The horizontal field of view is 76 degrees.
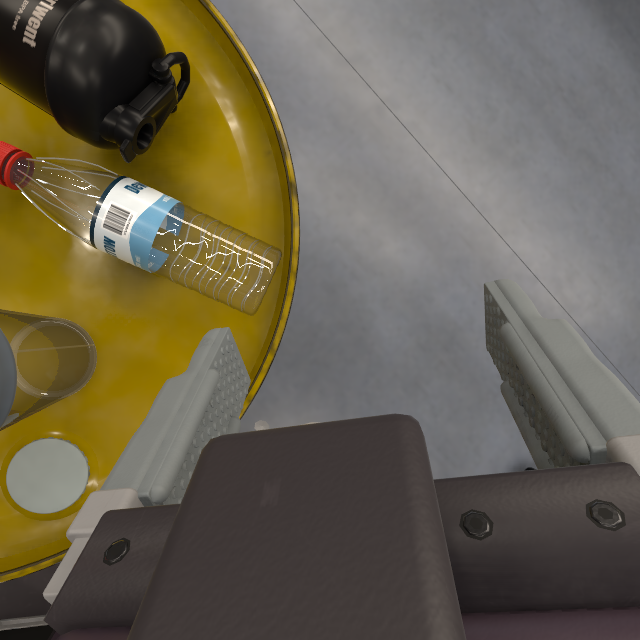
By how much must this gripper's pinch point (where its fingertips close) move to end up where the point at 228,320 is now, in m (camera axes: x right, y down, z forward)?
(-0.097, -0.006, 0.212)

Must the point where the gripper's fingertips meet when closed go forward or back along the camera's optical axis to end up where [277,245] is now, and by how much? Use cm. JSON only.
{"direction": "forward", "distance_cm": 22.3}

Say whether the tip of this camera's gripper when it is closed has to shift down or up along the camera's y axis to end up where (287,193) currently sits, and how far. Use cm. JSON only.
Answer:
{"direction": "up", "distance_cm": 12.1}

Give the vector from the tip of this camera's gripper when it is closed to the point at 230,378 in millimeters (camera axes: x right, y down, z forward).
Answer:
(-47, 15, -8)

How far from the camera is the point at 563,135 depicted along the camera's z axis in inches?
56.68

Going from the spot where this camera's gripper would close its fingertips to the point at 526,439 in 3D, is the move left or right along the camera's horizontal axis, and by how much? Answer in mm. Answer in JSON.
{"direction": "right", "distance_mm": 43}

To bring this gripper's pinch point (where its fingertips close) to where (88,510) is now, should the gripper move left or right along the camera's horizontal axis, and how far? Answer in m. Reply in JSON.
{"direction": "left", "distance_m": 0.067}

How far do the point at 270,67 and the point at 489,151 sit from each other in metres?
0.771

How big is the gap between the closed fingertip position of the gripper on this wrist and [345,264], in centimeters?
114.8

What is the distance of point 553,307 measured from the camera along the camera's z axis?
4.659ft

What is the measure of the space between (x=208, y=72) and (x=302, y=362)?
0.957 metres

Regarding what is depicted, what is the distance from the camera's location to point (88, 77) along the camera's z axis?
264mm

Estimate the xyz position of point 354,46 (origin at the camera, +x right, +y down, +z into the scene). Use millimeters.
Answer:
(111, -880, 1307)

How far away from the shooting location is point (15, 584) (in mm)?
889

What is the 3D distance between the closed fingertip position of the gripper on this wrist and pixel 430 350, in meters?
1.232

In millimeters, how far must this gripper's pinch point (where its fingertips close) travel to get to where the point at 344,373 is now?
1138

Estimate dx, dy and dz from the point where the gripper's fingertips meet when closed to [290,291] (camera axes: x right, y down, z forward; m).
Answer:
(-0.040, -0.032, 0.205)

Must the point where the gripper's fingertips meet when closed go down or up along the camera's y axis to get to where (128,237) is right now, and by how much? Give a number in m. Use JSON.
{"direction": "up", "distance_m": 0.067}

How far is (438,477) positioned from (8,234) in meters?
1.324

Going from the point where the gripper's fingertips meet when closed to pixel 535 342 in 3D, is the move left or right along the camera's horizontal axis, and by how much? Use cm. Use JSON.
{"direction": "right", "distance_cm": 4.4}
